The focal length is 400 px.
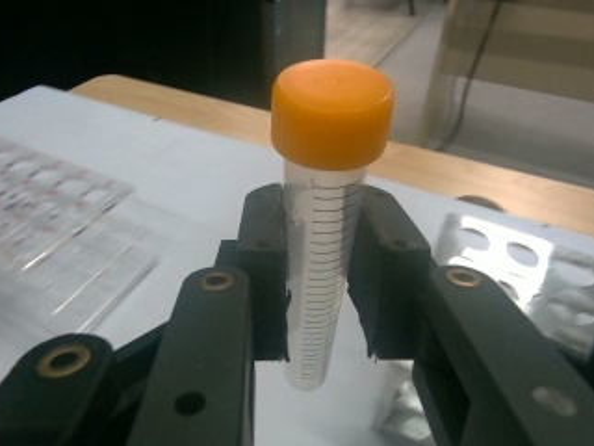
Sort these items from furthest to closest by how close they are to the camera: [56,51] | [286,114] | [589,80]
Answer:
[589,80] > [56,51] > [286,114]

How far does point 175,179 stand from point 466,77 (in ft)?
4.17

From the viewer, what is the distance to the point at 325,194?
74 millimetres

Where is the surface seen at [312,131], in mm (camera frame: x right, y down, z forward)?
(2, -14, 64)

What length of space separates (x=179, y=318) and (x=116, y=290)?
24.0 centimetres

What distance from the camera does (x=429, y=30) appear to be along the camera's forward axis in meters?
2.79

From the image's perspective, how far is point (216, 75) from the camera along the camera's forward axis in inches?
58.07

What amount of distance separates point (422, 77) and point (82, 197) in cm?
227.3

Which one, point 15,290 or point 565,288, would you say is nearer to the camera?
point 565,288

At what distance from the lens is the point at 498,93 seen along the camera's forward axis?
206.3cm

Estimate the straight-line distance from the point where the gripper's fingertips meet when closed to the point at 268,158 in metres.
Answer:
0.29

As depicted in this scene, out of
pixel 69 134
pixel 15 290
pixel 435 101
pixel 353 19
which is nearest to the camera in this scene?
pixel 15 290

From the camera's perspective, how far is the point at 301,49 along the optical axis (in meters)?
1.75

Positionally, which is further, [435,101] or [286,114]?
[435,101]

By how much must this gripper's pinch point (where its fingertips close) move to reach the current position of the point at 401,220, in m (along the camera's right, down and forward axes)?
(0.016, -0.007, -0.027)

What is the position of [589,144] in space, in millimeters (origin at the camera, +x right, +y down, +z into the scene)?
(1234, -334, 1722)

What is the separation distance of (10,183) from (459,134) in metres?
1.76

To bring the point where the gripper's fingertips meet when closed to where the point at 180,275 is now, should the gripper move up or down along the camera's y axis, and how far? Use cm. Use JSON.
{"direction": "down", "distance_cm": 3.1}

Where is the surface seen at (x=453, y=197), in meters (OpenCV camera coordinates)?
(0.148, -0.024, 0.385)

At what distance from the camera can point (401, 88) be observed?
2108 mm

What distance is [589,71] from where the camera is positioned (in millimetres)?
1200

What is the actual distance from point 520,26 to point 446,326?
4.689 ft

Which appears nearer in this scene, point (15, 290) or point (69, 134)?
point (15, 290)

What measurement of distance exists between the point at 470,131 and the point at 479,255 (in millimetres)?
1771

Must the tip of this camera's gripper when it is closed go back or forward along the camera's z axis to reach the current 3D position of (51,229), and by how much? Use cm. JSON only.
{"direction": "forward", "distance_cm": 10.9}

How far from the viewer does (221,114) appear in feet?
1.65

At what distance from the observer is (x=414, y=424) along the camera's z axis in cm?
19.4
